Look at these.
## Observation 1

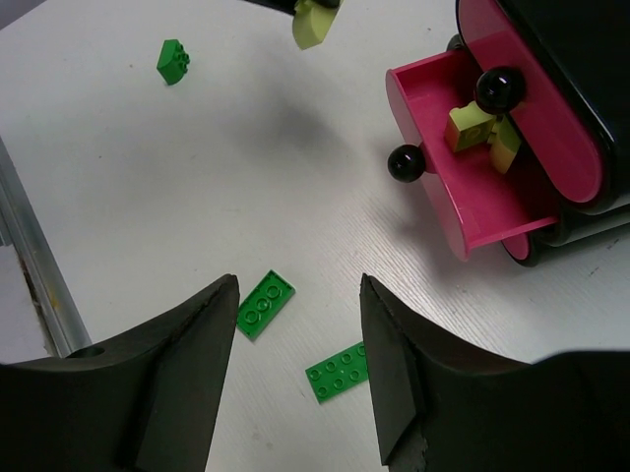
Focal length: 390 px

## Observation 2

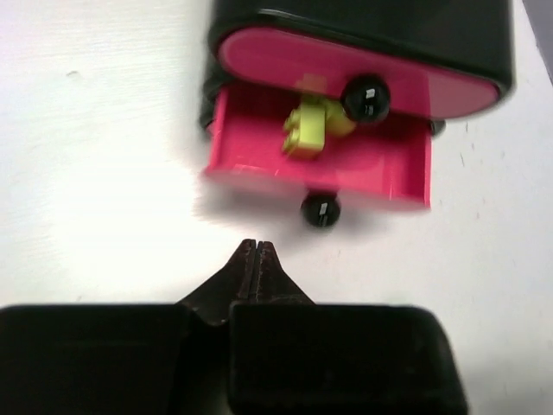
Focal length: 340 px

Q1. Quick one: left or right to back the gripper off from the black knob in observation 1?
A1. left

